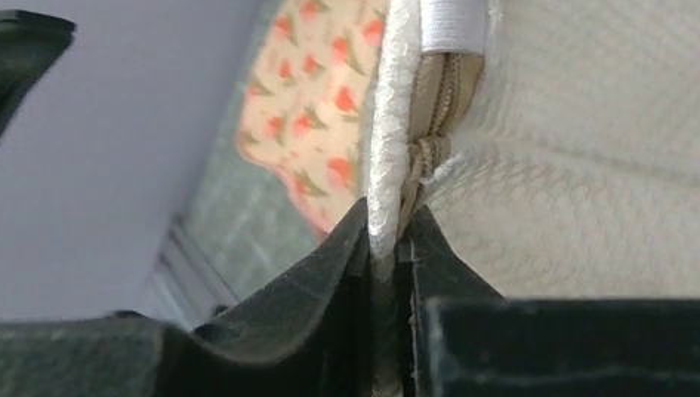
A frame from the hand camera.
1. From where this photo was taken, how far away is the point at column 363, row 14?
47.9 centimetres
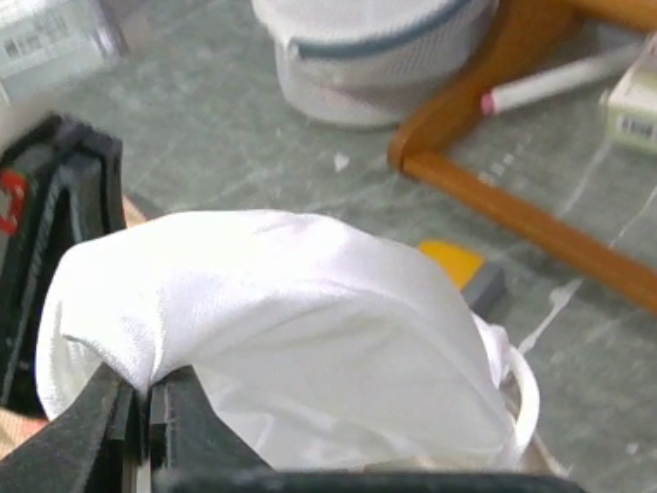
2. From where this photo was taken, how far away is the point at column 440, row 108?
50.4 centimetres
